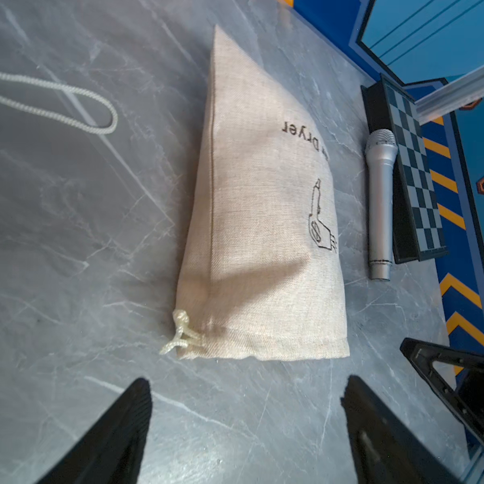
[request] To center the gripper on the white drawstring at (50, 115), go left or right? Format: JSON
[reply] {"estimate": "left"}
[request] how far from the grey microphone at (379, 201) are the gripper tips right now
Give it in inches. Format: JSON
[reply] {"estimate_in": 15.6}
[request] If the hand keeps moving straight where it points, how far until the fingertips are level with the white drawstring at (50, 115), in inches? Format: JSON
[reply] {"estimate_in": 5.2}
